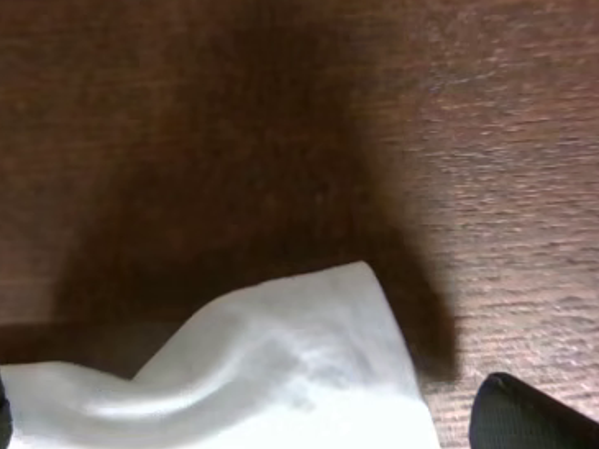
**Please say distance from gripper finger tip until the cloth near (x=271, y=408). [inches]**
0.4 inches from the fingertips.

